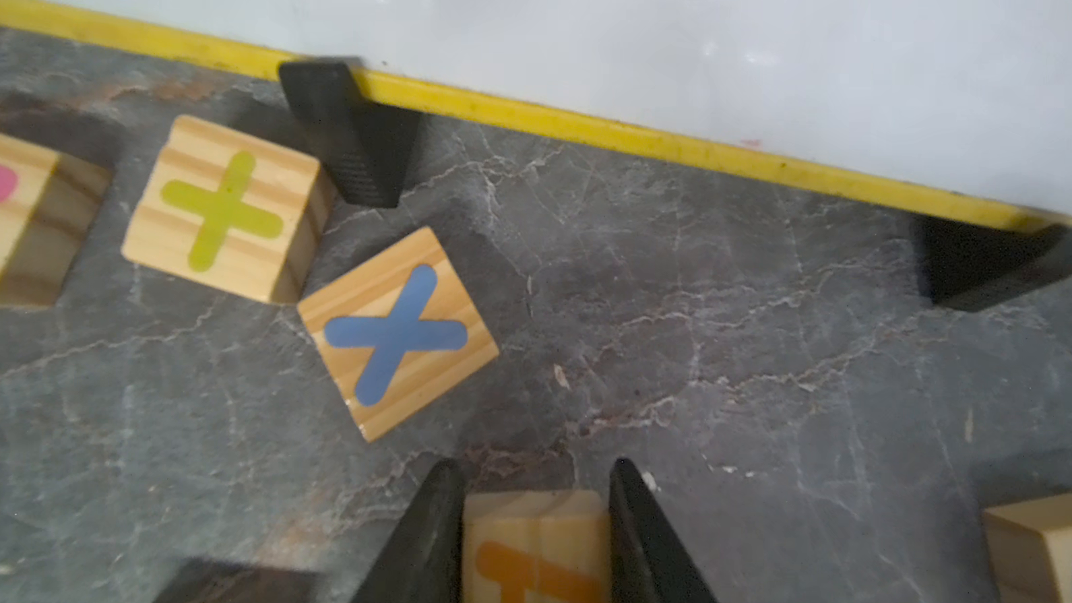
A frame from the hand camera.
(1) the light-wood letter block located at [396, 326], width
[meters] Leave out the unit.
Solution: 0.029
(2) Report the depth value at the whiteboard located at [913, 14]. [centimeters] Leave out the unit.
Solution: 7.4
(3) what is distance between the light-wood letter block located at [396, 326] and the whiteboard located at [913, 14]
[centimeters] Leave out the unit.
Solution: 10.4
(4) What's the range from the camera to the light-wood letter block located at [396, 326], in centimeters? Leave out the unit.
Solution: 9.0
